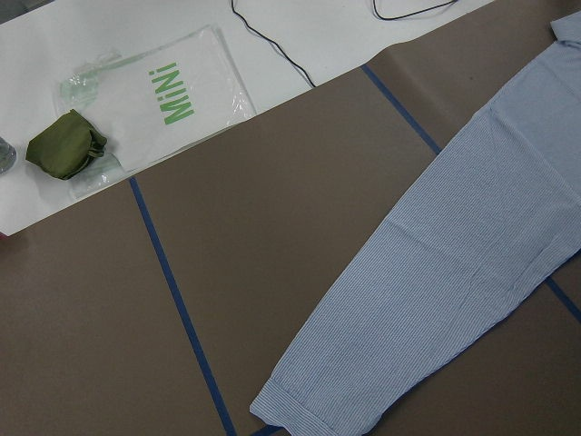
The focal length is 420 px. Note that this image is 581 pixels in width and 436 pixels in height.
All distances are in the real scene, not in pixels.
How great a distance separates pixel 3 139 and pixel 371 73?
2.254 ft

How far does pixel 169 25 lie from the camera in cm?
93.0

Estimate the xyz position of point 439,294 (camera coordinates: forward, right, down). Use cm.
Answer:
(50.1, 17.6, 8.8)

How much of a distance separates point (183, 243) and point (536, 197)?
46.4 cm

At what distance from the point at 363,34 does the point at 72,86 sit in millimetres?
611

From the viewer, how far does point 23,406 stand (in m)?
0.500

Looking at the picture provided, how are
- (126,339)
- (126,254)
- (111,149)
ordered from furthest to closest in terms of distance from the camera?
(111,149)
(126,254)
(126,339)

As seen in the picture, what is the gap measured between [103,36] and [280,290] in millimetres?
762

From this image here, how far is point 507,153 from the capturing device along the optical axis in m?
0.572

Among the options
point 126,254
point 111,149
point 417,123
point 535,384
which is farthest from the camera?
point 111,149

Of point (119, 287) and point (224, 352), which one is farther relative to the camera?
point (119, 287)

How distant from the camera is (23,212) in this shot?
0.752 metres

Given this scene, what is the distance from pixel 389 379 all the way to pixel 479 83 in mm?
450

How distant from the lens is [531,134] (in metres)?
0.580

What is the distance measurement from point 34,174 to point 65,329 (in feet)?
1.263

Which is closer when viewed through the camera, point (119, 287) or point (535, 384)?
point (535, 384)

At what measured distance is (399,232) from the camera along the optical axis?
540 mm

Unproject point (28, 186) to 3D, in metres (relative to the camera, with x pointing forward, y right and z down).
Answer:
(0.775, -0.483, -0.062)

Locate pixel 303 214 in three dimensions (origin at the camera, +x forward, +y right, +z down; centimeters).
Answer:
(56.9, 1.7, -0.8)

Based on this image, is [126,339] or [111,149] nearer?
[126,339]

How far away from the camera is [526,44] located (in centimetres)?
65.4

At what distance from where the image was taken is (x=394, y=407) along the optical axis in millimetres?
455

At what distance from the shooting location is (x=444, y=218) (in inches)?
21.30
